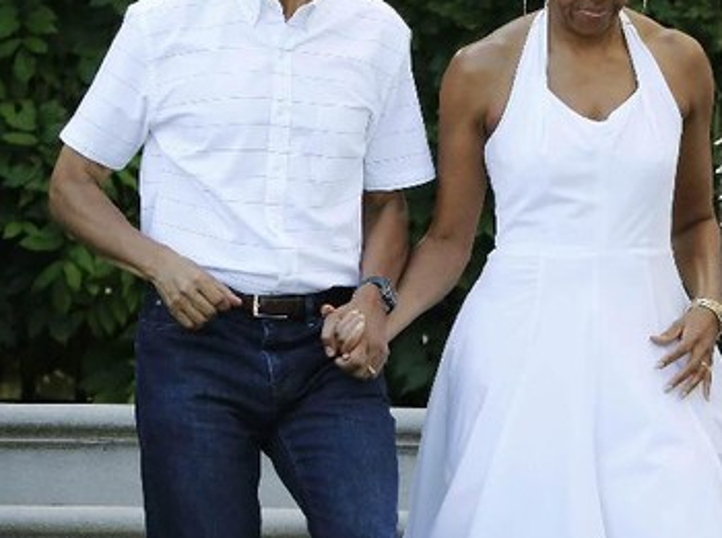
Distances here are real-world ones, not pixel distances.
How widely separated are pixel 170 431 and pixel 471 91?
977mm

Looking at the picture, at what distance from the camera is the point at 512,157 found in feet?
29.7

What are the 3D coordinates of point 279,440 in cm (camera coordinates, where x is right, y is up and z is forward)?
(-13, -28, 873)

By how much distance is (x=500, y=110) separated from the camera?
9162 millimetres

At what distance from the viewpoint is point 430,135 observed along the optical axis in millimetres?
14641

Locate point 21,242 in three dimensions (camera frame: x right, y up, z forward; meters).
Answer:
(-0.91, 0.07, 14.54)

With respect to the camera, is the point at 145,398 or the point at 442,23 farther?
the point at 442,23

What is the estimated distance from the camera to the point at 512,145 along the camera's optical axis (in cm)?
906

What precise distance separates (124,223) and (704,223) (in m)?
1.18

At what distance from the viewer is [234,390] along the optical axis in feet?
28.3

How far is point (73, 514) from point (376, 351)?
102 inches

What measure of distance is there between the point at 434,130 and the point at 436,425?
5.49 metres

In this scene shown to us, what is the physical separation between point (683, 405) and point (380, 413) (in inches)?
20.2

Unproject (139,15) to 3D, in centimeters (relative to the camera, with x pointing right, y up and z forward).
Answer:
(-36, 42, 888)

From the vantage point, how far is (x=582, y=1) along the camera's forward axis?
8.87 metres

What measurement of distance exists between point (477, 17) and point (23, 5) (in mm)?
1251

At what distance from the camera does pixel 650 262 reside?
29.8ft

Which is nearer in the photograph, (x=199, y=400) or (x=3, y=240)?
(x=199, y=400)

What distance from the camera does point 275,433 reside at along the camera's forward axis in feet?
28.7

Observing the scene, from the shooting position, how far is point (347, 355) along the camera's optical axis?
28.3 ft
